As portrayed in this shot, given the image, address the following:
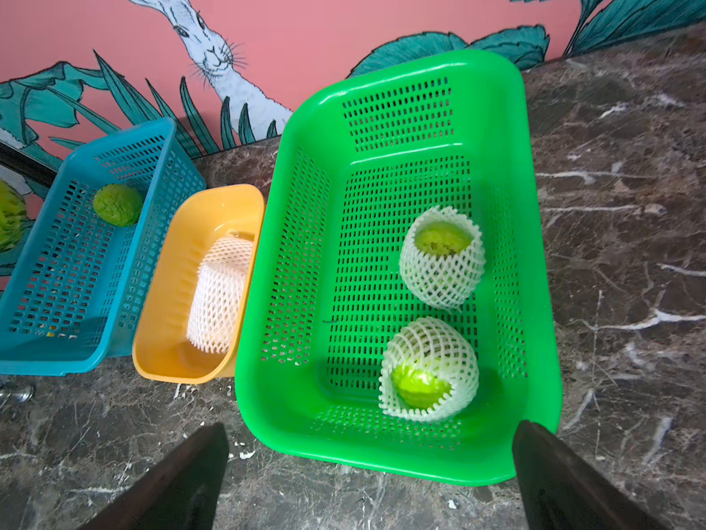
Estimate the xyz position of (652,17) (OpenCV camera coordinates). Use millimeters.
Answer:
(374, -288, 362)

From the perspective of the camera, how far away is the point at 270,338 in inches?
11.95

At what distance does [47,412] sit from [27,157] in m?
0.493

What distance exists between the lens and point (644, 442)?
0.758 ft

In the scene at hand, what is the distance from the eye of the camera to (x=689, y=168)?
0.287 meters

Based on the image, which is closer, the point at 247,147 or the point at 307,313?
the point at 307,313

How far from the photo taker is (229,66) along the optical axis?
0.461m

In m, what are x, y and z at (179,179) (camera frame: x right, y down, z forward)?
(-0.268, -0.123, 0.476)

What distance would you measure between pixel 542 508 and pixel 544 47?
1.686ft

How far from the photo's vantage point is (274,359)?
0.304 metres

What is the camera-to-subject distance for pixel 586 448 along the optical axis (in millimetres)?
243

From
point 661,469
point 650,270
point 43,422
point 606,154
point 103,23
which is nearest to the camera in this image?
point 661,469

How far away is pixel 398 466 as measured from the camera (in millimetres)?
204

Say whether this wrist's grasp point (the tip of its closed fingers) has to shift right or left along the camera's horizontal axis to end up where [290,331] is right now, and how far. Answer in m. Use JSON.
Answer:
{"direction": "left", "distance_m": 0.073}

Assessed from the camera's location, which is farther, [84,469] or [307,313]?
[84,469]

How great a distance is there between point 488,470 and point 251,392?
0.656ft

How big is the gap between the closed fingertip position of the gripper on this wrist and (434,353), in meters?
0.154

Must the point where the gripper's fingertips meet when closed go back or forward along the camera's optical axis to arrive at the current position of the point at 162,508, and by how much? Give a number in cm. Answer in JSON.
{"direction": "back", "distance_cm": 2.6}

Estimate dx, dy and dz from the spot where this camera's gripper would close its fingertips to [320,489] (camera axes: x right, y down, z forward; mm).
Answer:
(-39, 168, 216)

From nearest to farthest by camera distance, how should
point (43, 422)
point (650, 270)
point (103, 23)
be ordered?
1. point (650, 270)
2. point (103, 23)
3. point (43, 422)

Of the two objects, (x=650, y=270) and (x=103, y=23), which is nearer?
(x=650, y=270)

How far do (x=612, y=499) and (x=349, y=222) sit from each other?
364 millimetres

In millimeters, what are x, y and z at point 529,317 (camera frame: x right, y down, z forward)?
(128, 36, 210)

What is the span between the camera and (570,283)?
0.953ft

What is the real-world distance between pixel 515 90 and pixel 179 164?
468 millimetres

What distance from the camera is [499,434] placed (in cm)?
20.5

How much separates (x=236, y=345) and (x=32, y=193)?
27.61 inches
